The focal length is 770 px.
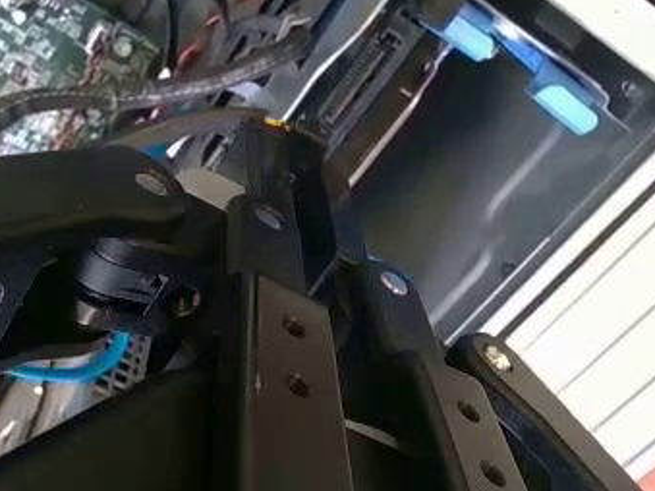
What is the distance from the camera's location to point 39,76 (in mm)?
295

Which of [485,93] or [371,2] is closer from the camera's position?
[371,2]

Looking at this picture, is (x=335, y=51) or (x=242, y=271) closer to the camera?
(x=242, y=271)

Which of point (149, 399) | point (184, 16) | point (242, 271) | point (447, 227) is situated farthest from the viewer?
point (184, 16)

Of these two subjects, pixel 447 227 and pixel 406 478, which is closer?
pixel 406 478

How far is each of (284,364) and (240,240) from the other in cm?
2.9

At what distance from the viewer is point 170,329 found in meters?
0.112

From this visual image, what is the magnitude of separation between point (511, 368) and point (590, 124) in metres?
0.078

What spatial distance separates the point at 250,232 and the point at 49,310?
3.1 cm

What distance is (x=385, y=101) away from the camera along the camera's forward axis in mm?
179

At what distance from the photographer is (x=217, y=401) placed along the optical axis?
0.278ft

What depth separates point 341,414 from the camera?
8.6 cm

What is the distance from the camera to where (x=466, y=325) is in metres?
0.205

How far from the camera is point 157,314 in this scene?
0.110 meters

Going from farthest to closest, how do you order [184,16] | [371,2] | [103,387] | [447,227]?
[184,16]
[103,387]
[447,227]
[371,2]

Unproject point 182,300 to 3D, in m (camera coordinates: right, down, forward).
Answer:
(-0.021, 0.008, 0.111)

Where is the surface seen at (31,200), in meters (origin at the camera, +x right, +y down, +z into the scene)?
(-0.037, -0.006, 0.092)

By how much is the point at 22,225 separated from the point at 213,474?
0.122 feet

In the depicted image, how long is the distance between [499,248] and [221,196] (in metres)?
0.106

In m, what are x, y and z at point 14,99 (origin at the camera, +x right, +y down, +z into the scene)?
(-0.124, -0.058, 0.290)

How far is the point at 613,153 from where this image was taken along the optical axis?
0.186 meters

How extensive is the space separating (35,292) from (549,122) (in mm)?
160

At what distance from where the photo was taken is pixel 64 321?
0.337 ft
